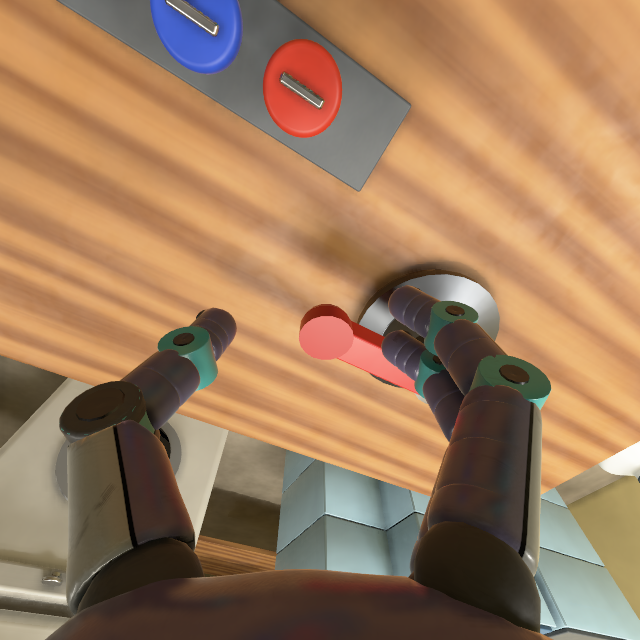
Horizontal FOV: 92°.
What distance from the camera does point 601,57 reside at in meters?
0.215

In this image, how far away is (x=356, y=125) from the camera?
9.14 inches

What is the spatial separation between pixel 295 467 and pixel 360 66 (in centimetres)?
160.4

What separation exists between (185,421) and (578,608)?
1712mm

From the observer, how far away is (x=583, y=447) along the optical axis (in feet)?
1.525

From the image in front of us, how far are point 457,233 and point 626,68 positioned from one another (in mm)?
149

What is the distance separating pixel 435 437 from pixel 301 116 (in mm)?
435

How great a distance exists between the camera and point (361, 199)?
0.873 ft

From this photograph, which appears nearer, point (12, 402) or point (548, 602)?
point (548, 602)

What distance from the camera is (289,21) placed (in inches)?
7.89

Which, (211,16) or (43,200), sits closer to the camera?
(211,16)

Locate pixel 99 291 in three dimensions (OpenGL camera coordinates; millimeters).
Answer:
(-225, 29, -314)

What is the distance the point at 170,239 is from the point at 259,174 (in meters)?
0.104

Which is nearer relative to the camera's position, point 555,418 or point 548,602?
point 555,418

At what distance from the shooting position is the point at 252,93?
22.1cm

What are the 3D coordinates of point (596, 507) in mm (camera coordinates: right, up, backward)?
(1782, -1208, -1986)

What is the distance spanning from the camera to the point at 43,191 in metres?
0.261

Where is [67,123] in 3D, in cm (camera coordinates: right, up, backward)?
(-19.2, 15.0, -23.5)

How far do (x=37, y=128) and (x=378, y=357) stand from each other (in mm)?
314

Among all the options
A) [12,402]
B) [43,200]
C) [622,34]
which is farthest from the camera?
[12,402]

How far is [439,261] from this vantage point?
29.8cm

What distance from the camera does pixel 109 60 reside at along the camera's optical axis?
21.4 centimetres

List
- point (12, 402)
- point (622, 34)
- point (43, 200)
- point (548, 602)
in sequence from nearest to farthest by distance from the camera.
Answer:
point (622, 34)
point (43, 200)
point (548, 602)
point (12, 402)
